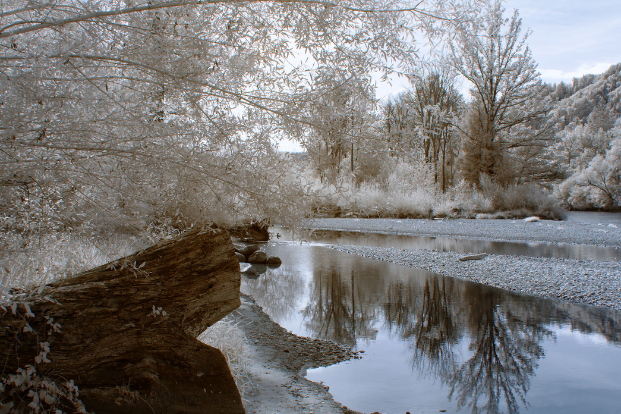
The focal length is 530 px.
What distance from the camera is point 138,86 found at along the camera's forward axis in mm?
3528

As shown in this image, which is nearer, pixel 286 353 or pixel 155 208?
pixel 155 208

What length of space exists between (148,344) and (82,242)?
2.79 meters

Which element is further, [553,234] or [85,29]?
[553,234]

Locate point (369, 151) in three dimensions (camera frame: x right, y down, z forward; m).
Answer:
(0.46, -0.43, 4.22)

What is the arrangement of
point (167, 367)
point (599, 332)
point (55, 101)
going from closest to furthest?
point (55, 101)
point (167, 367)
point (599, 332)

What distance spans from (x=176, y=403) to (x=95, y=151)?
1630mm

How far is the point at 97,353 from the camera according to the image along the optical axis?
3.13 meters

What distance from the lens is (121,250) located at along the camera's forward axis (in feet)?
20.4

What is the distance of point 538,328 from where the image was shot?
7868 mm

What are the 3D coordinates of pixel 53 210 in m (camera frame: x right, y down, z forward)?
(-1.51, 0.03, 3.11)

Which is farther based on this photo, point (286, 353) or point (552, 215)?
point (552, 215)

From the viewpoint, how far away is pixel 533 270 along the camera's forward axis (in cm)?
1219

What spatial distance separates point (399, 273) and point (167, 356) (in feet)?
32.9

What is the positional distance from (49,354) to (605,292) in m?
9.76

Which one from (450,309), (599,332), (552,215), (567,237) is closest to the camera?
(599,332)

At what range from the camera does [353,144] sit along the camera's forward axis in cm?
443

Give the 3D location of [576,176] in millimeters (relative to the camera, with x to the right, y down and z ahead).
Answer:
(21749, -2391, 44033)

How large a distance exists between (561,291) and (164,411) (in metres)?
9.05

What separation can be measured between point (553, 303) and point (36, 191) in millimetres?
9078

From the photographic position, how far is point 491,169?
29.1 m

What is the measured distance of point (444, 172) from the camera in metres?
32.1

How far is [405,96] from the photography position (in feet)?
82.5
